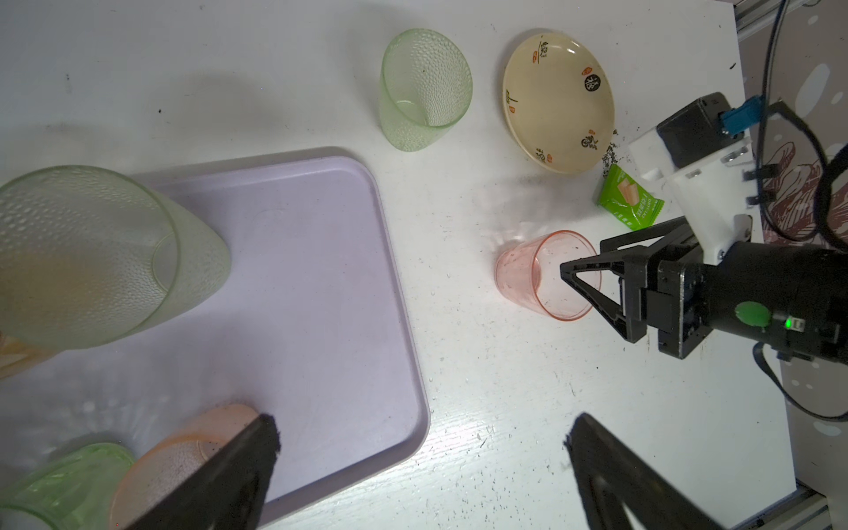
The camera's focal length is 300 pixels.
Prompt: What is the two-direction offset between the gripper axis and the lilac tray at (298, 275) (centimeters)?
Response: left 10.8; down 4.5

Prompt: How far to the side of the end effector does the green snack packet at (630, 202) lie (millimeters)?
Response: right 255

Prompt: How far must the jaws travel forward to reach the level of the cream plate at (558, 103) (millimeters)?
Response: 330

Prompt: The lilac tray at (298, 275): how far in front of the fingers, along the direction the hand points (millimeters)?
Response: 172

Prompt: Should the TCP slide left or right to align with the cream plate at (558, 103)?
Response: right

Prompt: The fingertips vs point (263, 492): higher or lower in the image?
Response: higher

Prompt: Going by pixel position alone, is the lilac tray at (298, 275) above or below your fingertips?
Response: above

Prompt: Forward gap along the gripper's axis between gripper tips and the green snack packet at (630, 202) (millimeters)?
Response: 283

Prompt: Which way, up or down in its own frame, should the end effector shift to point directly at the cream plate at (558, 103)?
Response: up

